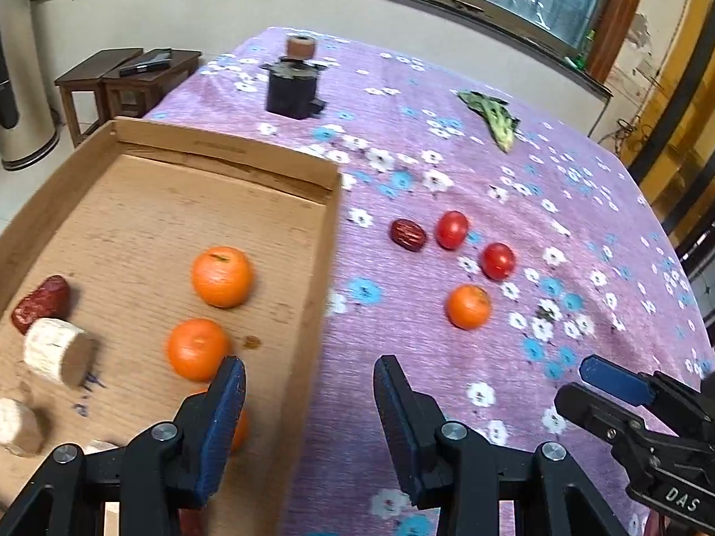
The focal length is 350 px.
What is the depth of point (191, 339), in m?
0.165
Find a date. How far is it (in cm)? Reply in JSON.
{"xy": [405, 233], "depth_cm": 26.2}
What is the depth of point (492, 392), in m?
0.203
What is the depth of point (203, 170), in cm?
27.9
